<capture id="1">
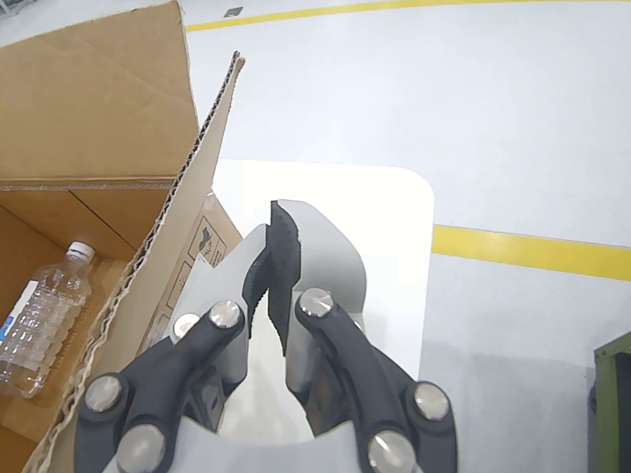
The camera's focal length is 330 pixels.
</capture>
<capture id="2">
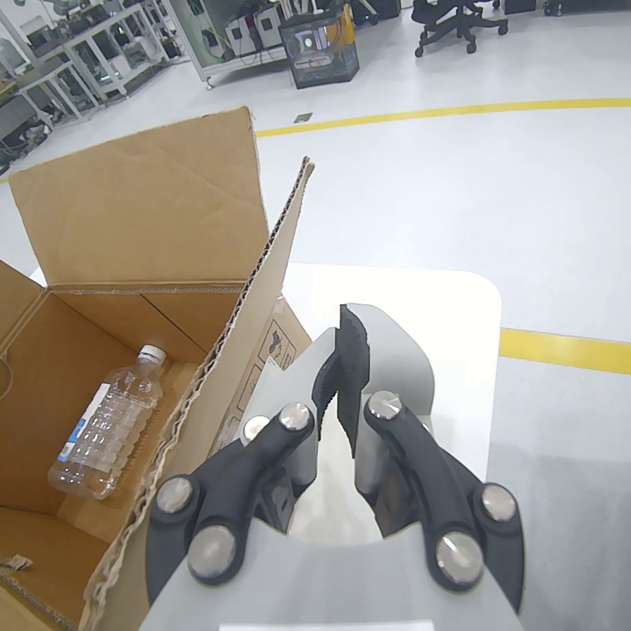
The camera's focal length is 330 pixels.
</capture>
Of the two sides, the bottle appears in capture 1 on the left.
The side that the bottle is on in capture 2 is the left.
